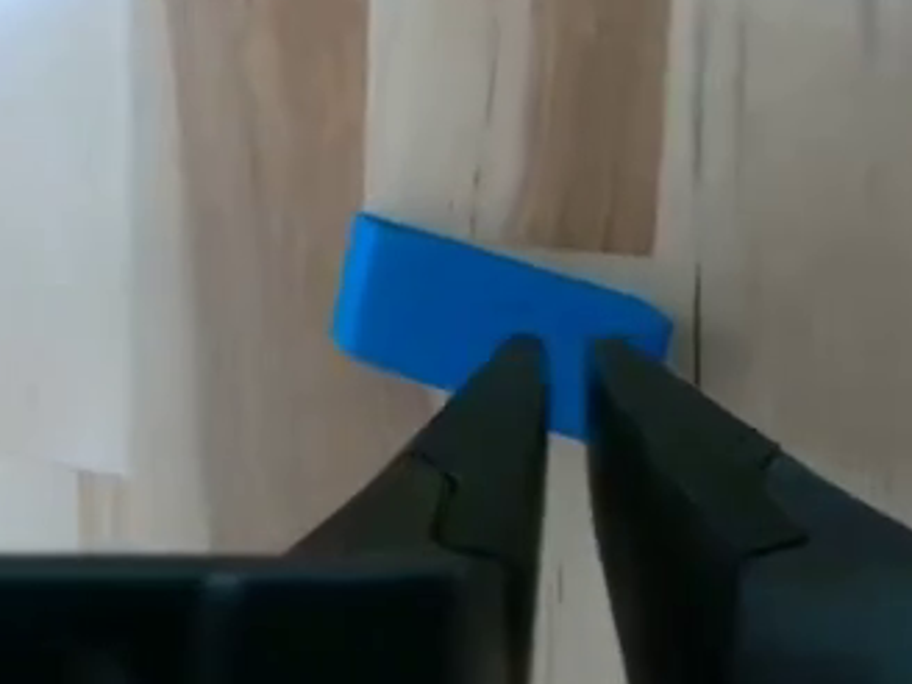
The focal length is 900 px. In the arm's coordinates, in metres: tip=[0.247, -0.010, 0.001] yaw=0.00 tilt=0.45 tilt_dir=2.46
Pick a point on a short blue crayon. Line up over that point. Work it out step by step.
Short blue crayon: at (496, 312)
Going straight down, the gripper lands at: (605, 359)
Error right in the picture ≈ -0.013 m
Error up in the picture ≈ 0.007 m
Picture right, in the arm's axes = (cos(yaw), sin(yaw)) = (cos(0.00), sin(0.00)) = (1.000, 0.000)
Picture up, in the arm's axes = (-sin(yaw), cos(yaw)) = (0.000, 1.000)
Move = error right × picture right + error up × picture up = -0.013 × (1.000, 0.000) + 0.007 × (0.000, 1.000) = (-0.013, 0.007) m
New position = tip + move = (0.247, -0.010) + (-0.013, 0.007) = (0.234, -0.003) m
Distance to move = √((-0.013)² + 0.007²) = 0.015 m
Lined up before moving (within 0.02 m)? 0.015 < 0.02, so yes
